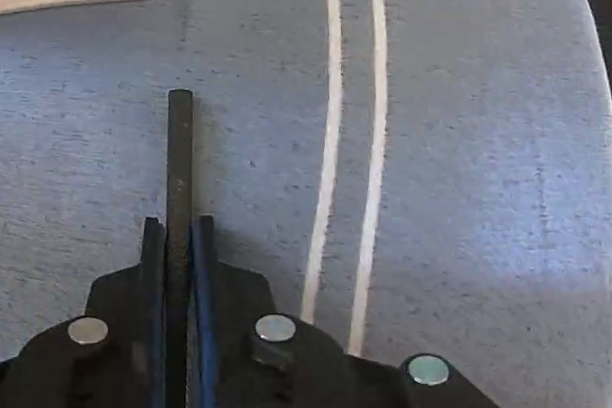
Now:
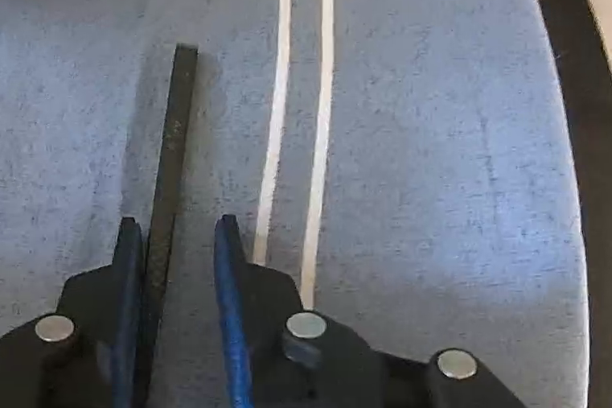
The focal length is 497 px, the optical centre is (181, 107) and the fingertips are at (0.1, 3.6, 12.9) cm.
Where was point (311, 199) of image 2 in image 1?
[365, 221]
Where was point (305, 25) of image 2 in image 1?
[357, 54]
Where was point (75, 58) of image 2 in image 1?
[110, 87]
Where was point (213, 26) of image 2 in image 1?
[258, 56]
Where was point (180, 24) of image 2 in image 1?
[223, 51]
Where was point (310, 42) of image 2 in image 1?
[362, 73]
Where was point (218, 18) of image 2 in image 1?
[263, 48]
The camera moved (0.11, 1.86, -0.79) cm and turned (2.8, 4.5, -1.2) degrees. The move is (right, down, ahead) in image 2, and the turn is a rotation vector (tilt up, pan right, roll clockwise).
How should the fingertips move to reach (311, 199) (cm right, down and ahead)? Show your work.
Same point in image 1: (365, 221)
Lens distortion: too large to triangulate
Estimated depth ≈ 12.6 cm
Right of the camera = (x − centre x) × depth / focal length = (311 − 181) × 12.6 / 497 = 3.3 cm
Down from the camera = (y − centre y) × depth / focal length = (199 − 107) × 12.6 / 497 = 2.3 cm
Offset = (right, down, depth) − fingertips = (3.3, 2.3, 12.6) − (0.1, 3.6, 12.9) = (3.2, -1.3, -0.3) cm
Would the fingertips close on that exact spot? maybe
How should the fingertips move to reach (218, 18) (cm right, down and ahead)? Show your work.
Same point in image 1: (263, 48)
Lens distortion: small
With the camera's turn undone = (263, 48) rotated by (-2.8, -4.5, 1.2) degrees = (224, 74)
Shift in y = 74 − 18 = 56 px
Pixels from centre = 74 − 107 = -33 px
Depth = (focal length × move down − pixels from centre × move ahead) / shift = (497 × 1.86 − (-33) × (-0.79)) / 56 = (924.42 − 26.07) / 56 = 898.35 / 56 = 16.0 cm
Right of the camera = (x − centre x) × depth / focal length = (218 − 181) × 16.0 / 497 = 1.2 cm
Down from the camera = (y − centre y) × depth / focal length = (18 − 107) × 16.0 / 497 = -2.9 cm
Offset = (right, down, depth) − fingertips = (1.2, -2.9, 16.0) − (0.1, 3.6, 12.9) = (1.1, -6.5, 3.1) cm
Would the fingertips close on that exact spot? no
